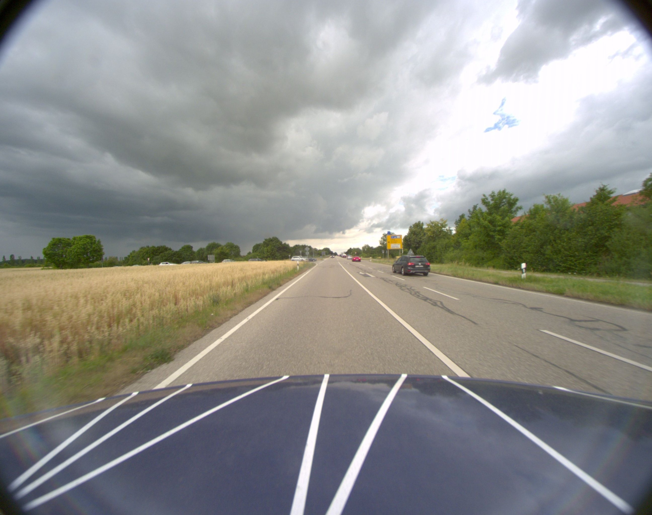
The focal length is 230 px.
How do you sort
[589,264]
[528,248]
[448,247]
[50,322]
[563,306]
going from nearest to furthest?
1. [50,322]
2. [563,306]
3. [589,264]
4. [528,248]
5. [448,247]

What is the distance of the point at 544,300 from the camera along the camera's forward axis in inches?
324

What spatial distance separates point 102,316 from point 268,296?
5.36 m

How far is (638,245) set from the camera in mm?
12102

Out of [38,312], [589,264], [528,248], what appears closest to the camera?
[38,312]

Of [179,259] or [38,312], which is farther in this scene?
[179,259]

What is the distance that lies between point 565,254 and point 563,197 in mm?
6345

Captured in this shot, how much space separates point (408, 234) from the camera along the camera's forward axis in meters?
48.2

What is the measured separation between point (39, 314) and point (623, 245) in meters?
22.9

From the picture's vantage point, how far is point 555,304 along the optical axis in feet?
24.5

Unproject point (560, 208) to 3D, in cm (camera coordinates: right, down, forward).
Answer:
(1890, -421, 1860)

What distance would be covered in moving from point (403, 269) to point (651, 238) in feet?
40.4

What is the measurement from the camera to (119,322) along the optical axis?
15.5ft

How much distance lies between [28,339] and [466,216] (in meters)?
47.8

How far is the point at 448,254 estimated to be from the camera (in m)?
32.7

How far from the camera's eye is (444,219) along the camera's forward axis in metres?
39.5

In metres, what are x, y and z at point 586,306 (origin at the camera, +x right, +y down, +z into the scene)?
(8.14, 1.45, 7.19)

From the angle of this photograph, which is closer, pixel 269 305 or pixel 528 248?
pixel 269 305

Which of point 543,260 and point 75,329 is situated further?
point 543,260

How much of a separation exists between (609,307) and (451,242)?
93.4 ft

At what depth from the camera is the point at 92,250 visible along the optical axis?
49638 millimetres

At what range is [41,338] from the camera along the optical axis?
376 cm

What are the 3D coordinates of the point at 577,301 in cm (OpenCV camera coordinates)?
(820, 136, 751)
